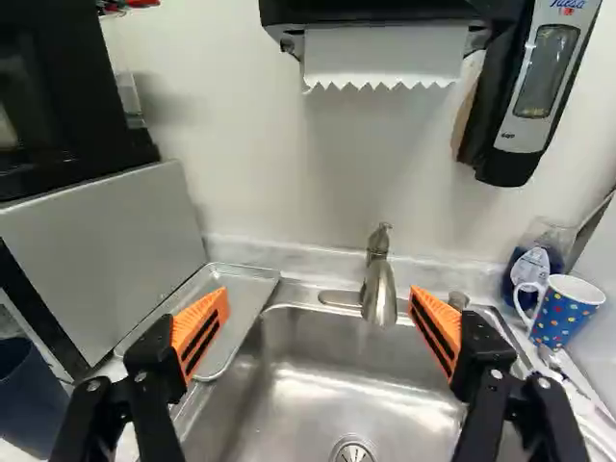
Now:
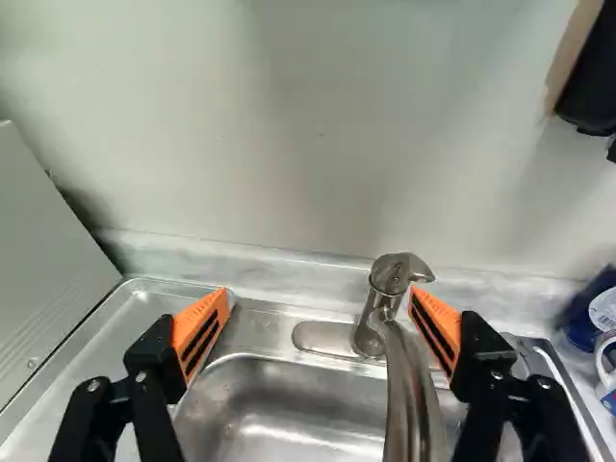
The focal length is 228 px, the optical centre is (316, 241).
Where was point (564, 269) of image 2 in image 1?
[492, 255]
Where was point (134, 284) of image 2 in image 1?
[212, 266]
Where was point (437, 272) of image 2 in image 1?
[413, 258]
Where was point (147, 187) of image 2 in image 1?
[235, 201]
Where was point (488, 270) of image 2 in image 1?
[446, 257]
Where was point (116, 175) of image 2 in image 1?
[218, 194]
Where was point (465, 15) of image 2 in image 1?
[406, 122]
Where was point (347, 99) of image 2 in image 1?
[355, 156]
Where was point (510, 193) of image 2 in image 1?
[446, 204]
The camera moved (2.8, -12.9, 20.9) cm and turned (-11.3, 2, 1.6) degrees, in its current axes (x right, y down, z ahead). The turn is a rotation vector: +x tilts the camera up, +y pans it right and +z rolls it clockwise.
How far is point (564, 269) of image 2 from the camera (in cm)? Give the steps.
Same point in image 1: (492, 255)
Lens distortion: too large to triangulate
Estimated depth ≈ 32.6 cm
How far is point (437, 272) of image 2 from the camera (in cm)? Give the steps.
Same point in image 1: (413, 258)
Lens distortion: small
With the camera's turn undone = (413, 258) rotated by (11.3, -2, -1.6) degrees = (404, 210)
Shift in y = 210 − 272 = -62 px
Pixels from centre = 210 − 241 = -31 px
Depth = (focal length × move down − pixels from centre × move ahead) / shift = (228 × (-12.9) − (-31) × 20.9) / (-62) = (-2941.2 − (-647.9)) / (-62) = -2293.3 / (-62) = 37.0 cm
